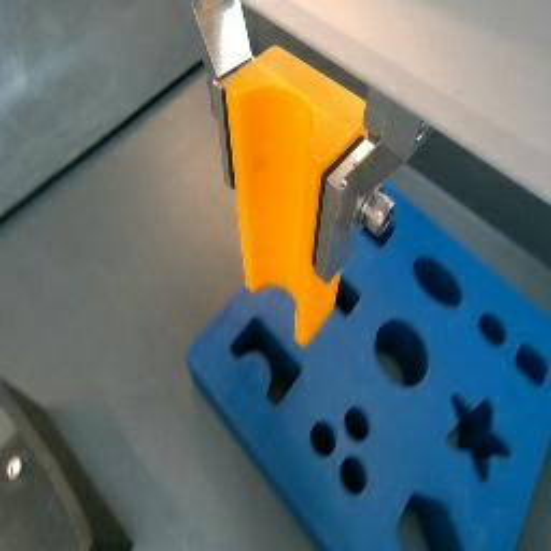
[request] I need to know if the spot at pixel (x=468, y=418) is closer than 59 cm to the camera. Answer yes or no.
[reply] yes
[request] i need the depth for the spot at pixel (x=112, y=235)
Tell me briefly.
[reply] 36 cm, roughly.
[request] Where along the depth axis is the spot at pixel (x=229, y=513), counting from the camera? Tell me briefly.
[reply] About 26 cm from the camera.
[request] Check: the spot at pixel (x=481, y=102) nearer than 14 cm to camera? Answer yes or no.
[reply] yes
[request] Which is nearer to us in this shot, the spot at pixel (x=481, y=91) or the spot at pixel (x=313, y=513)? Tell me briefly.
[reply] The nearer one is the spot at pixel (x=481, y=91).
[request] For this image, is the spot at pixel (x=216, y=164) less than 17 cm away from the camera? Answer yes or no.
[reply] no
